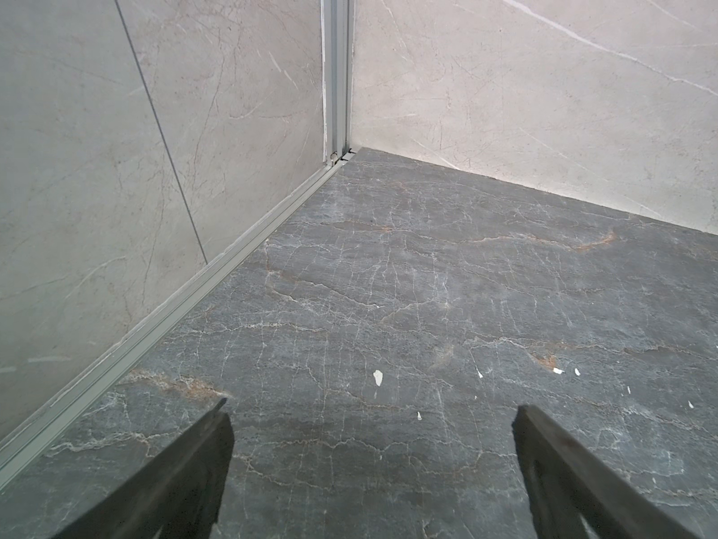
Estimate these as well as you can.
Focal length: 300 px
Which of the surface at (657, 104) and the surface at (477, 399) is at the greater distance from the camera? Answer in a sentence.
Of the pair the surface at (657, 104) and the surface at (477, 399), the one farther out is the surface at (657, 104).

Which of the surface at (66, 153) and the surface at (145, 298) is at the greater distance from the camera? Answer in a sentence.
Of the pair the surface at (66, 153) and the surface at (145, 298), the one farther out is the surface at (145, 298).

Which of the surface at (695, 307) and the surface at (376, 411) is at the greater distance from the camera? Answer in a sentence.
Of the pair the surface at (695, 307) and the surface at (376, 411), the one farther out is the surface at (695, 307).

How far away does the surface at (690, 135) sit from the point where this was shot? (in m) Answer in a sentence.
The surface at (690, 135) appears at a camera distance of 0.327 meters.

